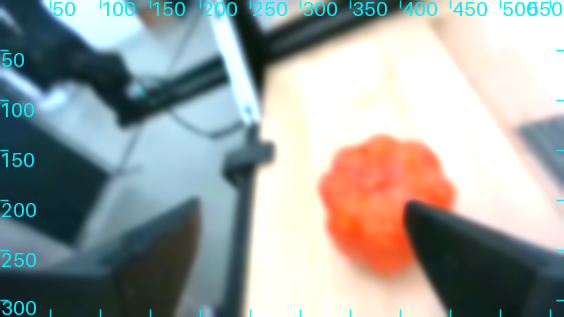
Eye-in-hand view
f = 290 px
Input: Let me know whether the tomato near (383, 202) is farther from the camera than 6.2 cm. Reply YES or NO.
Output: YES
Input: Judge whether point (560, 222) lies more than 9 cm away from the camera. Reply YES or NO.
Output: YES
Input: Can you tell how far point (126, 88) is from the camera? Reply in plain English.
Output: Point (126, 88) sits about 46 cm away.
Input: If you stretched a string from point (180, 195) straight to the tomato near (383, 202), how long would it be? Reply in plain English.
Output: Somewhere around 168 cm.
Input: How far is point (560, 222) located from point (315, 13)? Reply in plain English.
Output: That's roughly 35 cm.
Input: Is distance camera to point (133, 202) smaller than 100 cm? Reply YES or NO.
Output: NO
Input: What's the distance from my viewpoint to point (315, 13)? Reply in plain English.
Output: I'd say 39 cm.
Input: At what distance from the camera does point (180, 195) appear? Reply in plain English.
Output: Maybe 169 cm.
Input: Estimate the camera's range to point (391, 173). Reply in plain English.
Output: It's 15 cm away.
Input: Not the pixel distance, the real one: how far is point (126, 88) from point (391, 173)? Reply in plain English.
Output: Straight line: 45 cm.
